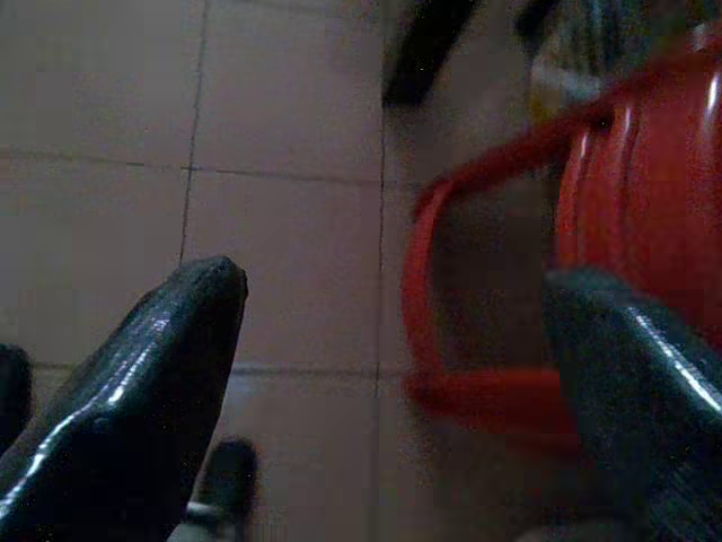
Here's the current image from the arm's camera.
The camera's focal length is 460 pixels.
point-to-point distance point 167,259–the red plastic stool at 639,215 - 59.1 cm.
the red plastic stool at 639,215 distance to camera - 26.2 cm.
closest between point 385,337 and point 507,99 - Point 385,337.
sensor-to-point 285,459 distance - 62.7 cm.
